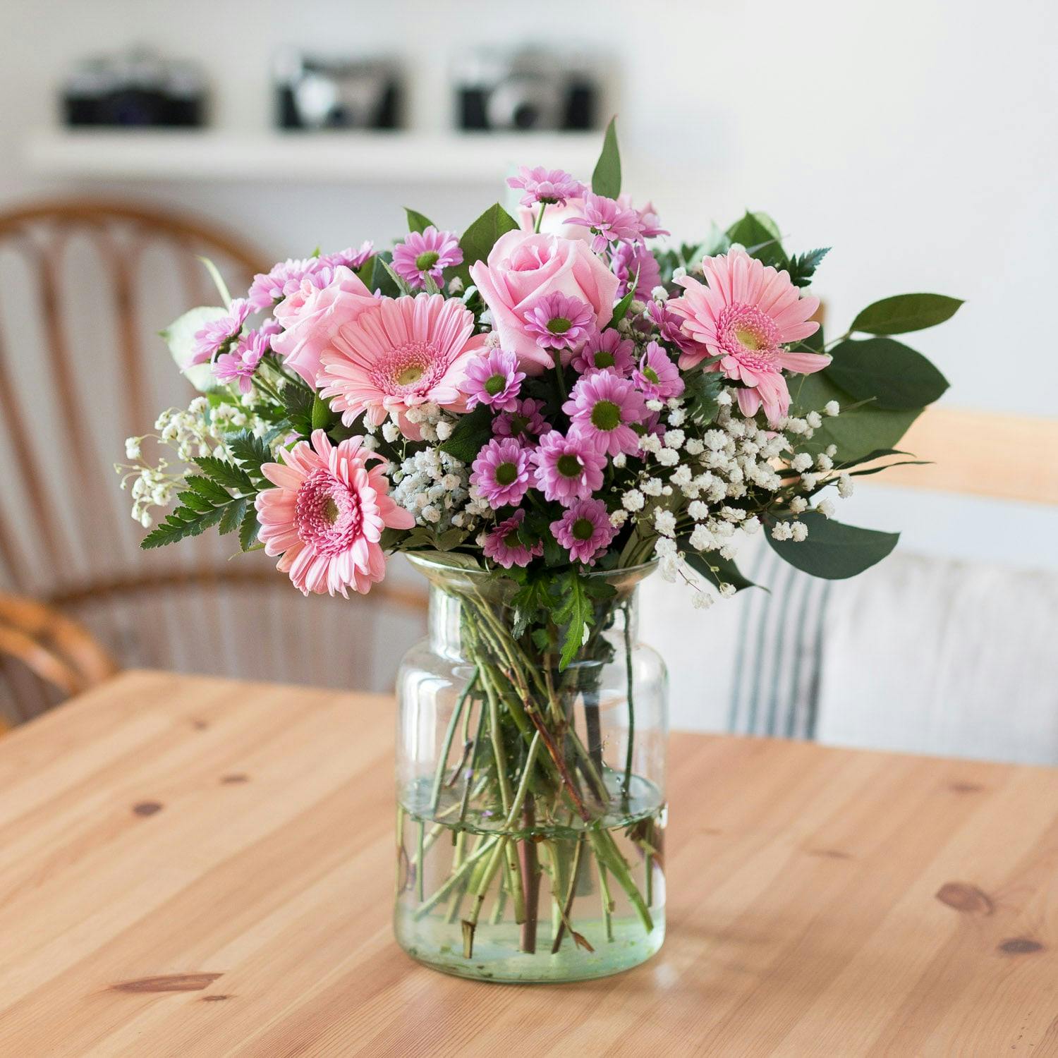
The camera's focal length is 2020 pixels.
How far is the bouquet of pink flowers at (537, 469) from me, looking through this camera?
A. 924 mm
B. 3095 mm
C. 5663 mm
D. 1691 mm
A

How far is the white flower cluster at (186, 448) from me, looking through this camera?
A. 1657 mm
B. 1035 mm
B

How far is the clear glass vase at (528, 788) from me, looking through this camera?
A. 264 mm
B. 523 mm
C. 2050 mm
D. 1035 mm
D

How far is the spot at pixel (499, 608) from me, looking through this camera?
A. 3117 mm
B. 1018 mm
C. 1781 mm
B

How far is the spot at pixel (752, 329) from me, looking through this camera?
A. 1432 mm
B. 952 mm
B

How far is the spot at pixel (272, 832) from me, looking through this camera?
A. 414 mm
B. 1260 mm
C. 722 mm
B

